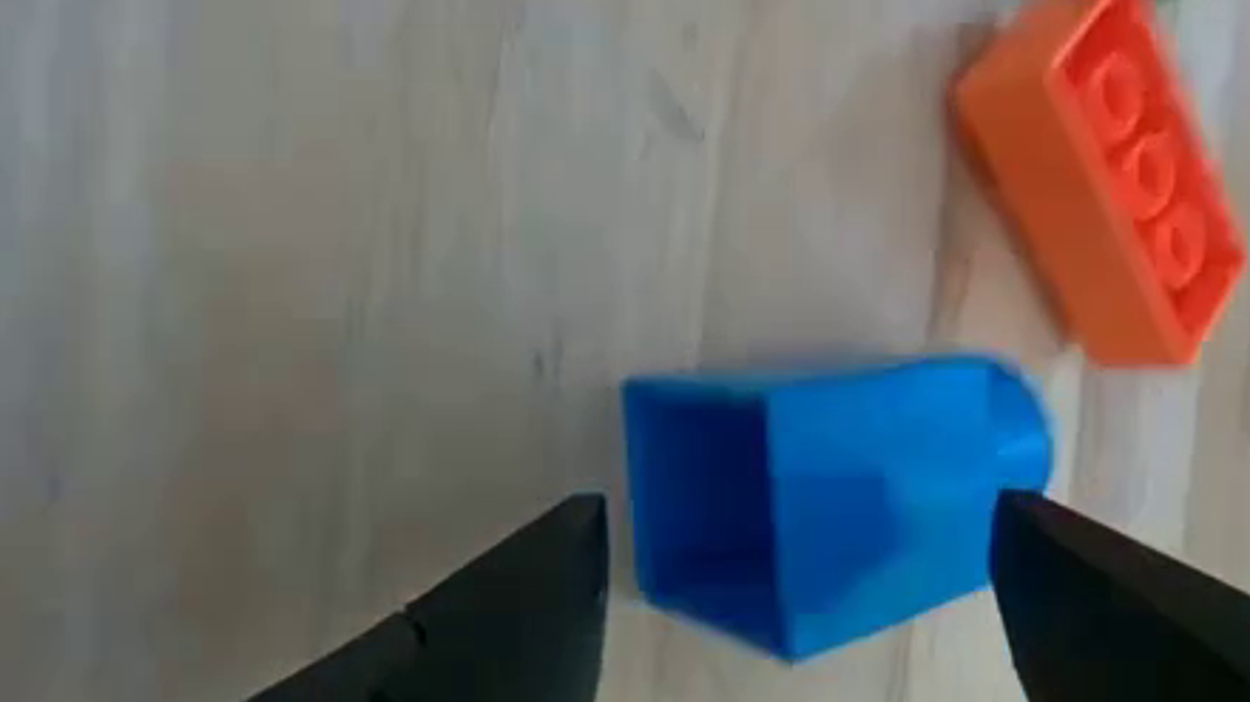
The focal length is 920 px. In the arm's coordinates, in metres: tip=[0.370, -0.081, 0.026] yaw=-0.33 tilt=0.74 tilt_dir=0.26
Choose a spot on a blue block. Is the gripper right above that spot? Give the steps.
Blue block: at (830, 518)
Going straight down, the gripper lands at: (794, 522)
Gap right in the image ≈ 0.002 m
Gap up in the image ≈ 0.001 m
Image right, in the arm's axes = (cos(yaw), sin(yaw)) = (cos(-0.33), sin(-0.33)) = (0.946, -0.324)
Image up, in the arm's axes = (-sin(yaw), cos(yaw)) = (0.324, 0.946)
Move = gap right × image right + gap up × image up = 0.002 × (0.946, -0.324) + 0.001 × (0.324, 0.946) = (0.002, 0.000) m
New position = tip + move = (0.370, -0.081) + (0.002, 0.000) = (0.372, -0.081) m
Length of the move = √(0.002² + 0.000²) = 0.002 m
Lined up (within 0.02 m)? 0.002 < 0.02, so yes
